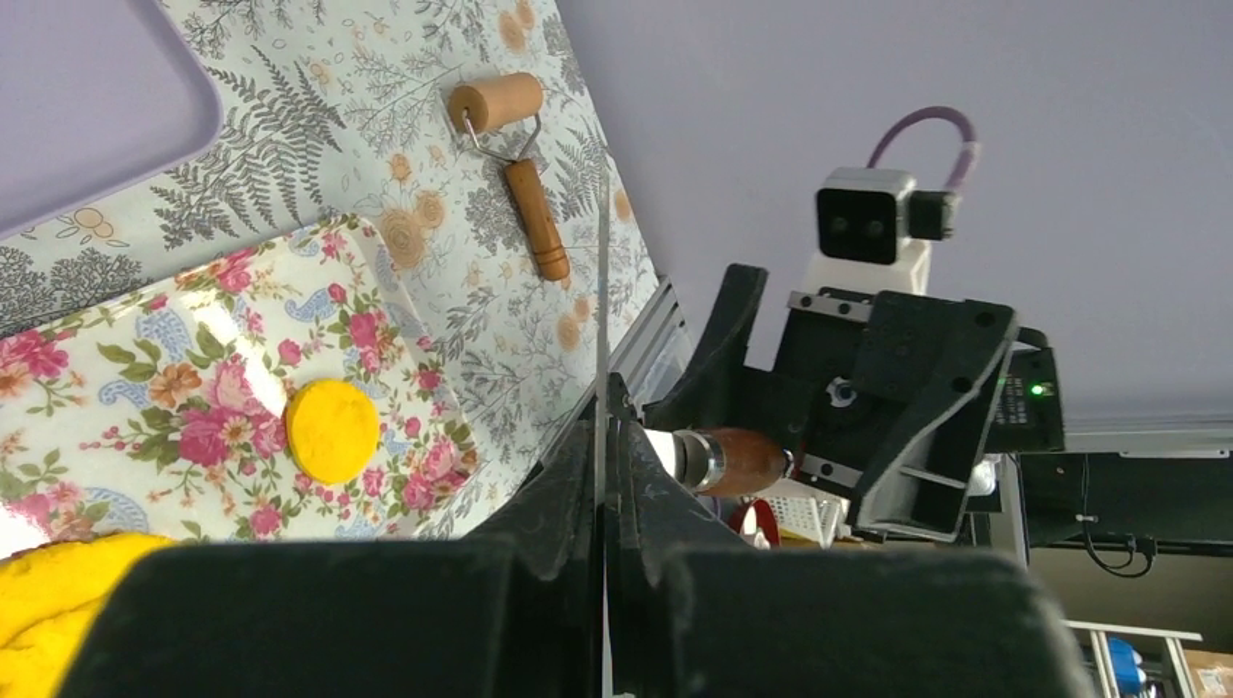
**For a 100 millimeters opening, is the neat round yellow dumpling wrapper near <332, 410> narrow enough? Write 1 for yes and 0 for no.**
1

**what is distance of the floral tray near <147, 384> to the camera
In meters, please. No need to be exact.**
0.31 meters.

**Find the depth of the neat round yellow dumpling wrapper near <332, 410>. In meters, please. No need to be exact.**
0.39 meters.

